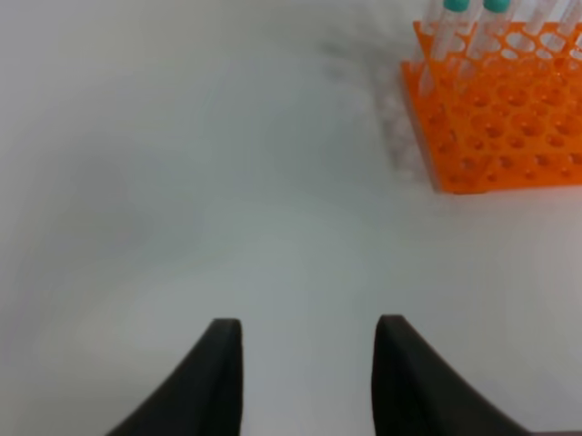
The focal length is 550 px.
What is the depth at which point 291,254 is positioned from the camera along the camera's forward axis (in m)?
0.44

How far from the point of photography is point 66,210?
442mm

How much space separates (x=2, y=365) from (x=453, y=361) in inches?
12.37

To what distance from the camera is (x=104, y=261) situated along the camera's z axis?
421mm

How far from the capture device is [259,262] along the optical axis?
43.6cm

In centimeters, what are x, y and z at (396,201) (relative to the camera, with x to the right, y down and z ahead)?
(8.9, -1.8, 48.7)

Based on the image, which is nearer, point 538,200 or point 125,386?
point 125,386

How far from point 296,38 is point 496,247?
303 millimetres

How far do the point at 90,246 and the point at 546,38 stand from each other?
473 mm

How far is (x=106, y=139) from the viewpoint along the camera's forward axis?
48.6cm

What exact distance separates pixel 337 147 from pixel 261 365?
0.723 feet

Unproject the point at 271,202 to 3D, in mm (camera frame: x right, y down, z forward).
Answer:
(-21, -16, 470)

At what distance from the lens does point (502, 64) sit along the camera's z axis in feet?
1.76

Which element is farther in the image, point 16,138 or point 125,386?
point 16,138

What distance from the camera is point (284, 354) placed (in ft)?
1.30

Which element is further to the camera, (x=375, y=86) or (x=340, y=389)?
(x=375, y=86)

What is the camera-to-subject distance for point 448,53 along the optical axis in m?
0.52

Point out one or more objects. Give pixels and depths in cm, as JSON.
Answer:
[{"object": "orange test tube rack", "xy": [495, 118], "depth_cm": 49.2}]
